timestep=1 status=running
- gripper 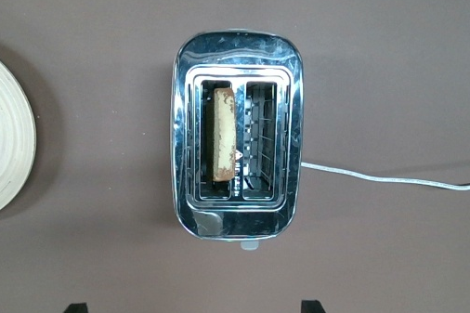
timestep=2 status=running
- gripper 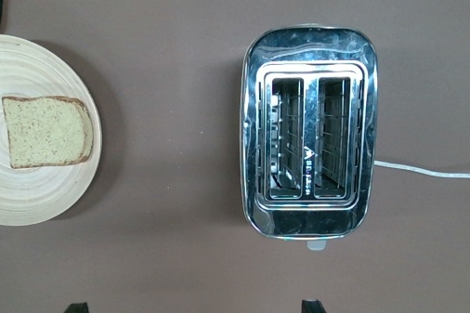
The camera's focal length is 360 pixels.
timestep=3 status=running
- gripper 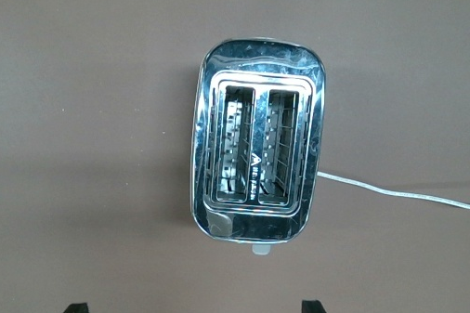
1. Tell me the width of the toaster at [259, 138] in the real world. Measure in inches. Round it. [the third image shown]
I'd estimate 6 inches.
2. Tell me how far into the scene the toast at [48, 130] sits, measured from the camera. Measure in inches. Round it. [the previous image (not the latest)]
It's about 23 inches away.
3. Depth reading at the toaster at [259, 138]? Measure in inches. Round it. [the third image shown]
Its depth is about 17 inches.
